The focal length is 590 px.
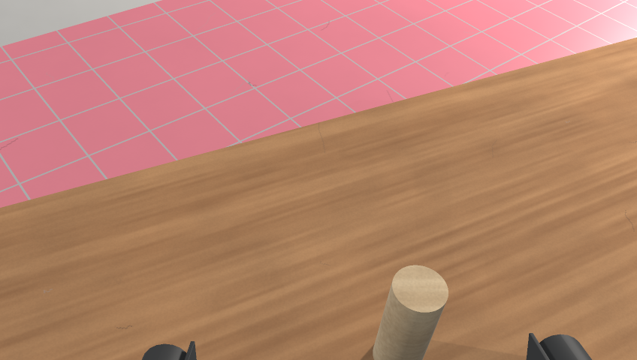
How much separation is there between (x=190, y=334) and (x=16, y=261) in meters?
0.077

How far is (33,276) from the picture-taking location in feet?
0.745

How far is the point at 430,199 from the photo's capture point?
0.896ft

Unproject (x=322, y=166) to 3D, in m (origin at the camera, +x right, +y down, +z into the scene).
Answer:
(0.002, -0.007, 0.283)

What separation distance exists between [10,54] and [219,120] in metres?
0.130

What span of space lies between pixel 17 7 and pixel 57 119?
341 mm

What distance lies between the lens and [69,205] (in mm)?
253

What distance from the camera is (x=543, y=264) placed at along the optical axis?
0.251m

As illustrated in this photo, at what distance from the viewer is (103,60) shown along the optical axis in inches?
13.04

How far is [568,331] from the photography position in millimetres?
228

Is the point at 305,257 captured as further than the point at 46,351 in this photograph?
Yes

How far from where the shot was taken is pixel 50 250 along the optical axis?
236 mm

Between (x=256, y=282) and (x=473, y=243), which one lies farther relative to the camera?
(x=473, y=243)

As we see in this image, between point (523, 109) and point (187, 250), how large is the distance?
0.201 metres

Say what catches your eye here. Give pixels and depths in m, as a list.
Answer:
- cylinder [410, 314]: 0.182 m

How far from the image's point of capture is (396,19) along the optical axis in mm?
389

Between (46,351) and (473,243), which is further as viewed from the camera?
(473,243)

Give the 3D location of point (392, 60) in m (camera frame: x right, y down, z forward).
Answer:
(0.044, -0.072, 0.354)
